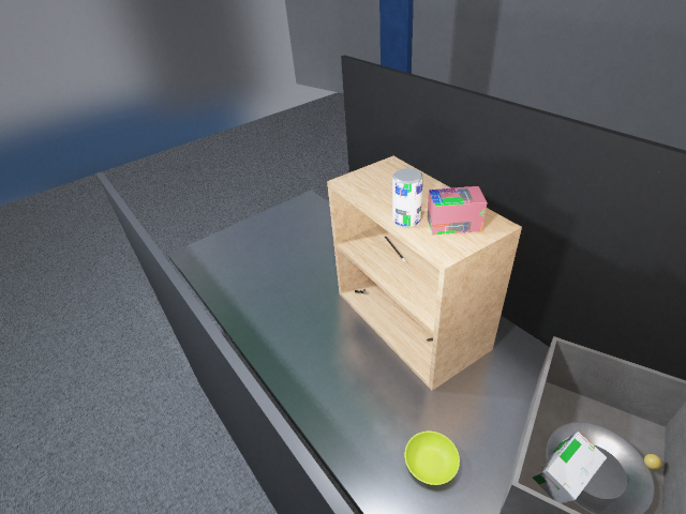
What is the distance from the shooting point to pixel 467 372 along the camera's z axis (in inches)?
47.10

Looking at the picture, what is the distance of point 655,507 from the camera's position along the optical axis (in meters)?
0.91

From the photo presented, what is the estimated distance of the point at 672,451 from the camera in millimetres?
947

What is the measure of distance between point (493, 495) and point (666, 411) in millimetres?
460

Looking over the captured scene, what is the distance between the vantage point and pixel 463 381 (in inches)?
46.22

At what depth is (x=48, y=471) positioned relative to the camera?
6.286 ft

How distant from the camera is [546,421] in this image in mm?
1068

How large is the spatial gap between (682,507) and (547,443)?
263 mm

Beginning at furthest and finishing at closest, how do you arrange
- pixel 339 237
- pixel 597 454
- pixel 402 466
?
1. pixel 339 237
2. pixel 402 466
3. pixel 597 454

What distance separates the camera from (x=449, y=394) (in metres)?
1.15

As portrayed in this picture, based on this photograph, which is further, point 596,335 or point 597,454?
point 596,335

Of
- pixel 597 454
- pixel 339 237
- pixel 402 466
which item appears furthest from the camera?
pixel 339 237

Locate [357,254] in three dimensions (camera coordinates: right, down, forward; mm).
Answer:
(43, -8, 1271)

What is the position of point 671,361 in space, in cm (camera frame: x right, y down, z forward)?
(93.0, 29.6, 121.5)

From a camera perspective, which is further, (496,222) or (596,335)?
(596,335)

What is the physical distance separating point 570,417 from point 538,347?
0.22m

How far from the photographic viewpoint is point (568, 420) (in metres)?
1.07

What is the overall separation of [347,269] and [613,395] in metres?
0.80

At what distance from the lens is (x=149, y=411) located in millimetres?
2113

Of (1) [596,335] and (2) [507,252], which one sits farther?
(1) [596,335]

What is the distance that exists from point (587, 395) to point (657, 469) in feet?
0.68

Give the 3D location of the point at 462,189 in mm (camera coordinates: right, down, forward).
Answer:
(268, -153, 964)

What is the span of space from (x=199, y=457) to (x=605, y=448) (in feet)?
5.29
